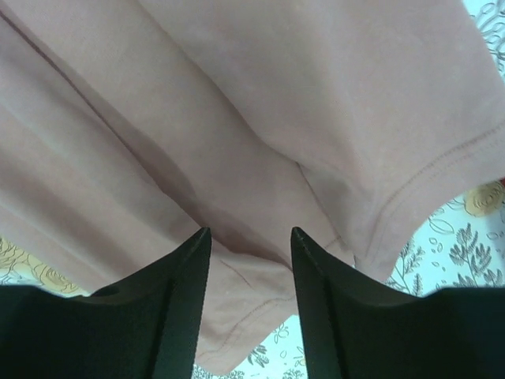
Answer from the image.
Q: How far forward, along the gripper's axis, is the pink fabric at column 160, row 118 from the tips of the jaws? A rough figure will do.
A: Roughly 4 cm.
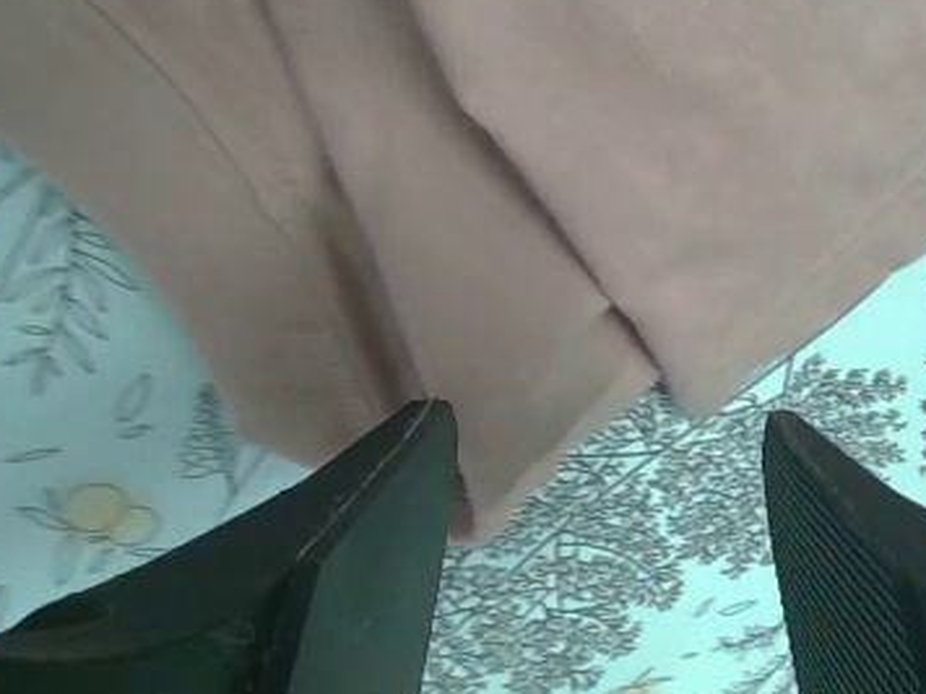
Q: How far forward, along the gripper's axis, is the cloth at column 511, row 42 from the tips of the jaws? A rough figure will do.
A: Roughly 3 cm.
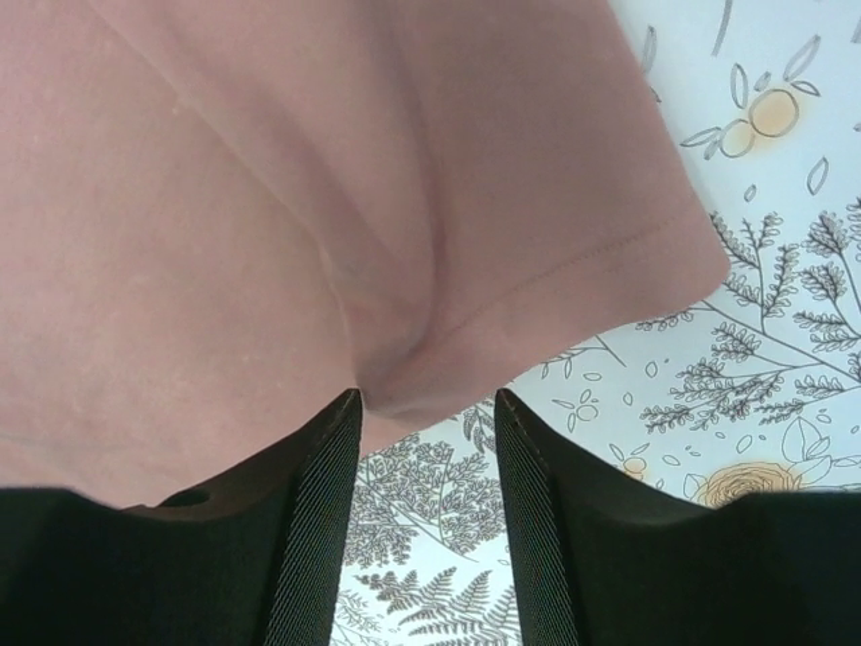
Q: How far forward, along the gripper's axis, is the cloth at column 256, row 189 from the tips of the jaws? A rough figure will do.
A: Roughly 5 cm.
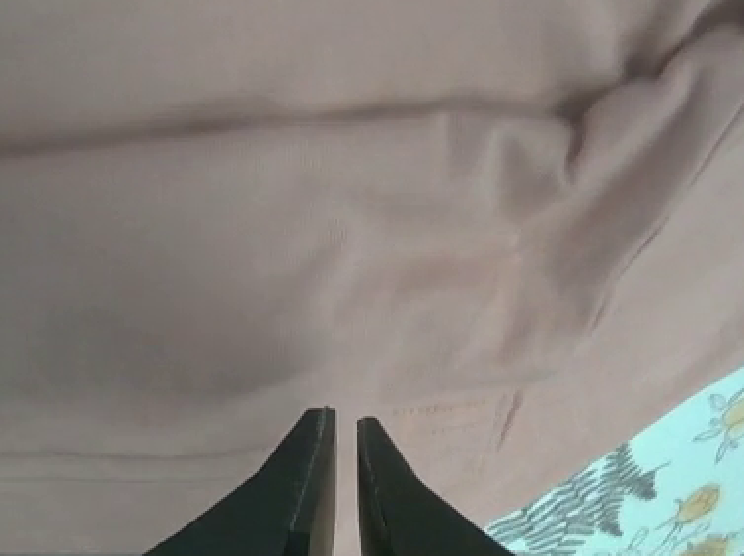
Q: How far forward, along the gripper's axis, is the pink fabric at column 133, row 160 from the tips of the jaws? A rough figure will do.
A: Roughly 4 cm.
